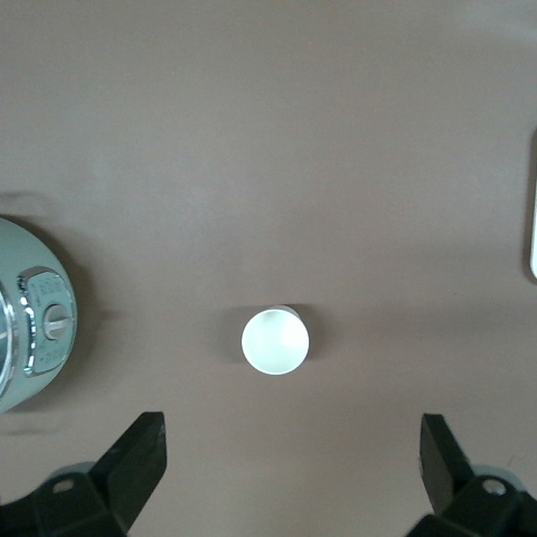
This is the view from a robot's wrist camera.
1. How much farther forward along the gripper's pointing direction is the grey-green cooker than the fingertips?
For the fingertips to be even with the grey-green cooker, the arm must advance 27.0 cm.
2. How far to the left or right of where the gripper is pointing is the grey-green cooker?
The horizontal offset in the image from the tool tip to the grey-green cooker is 31.0 cm to the left.
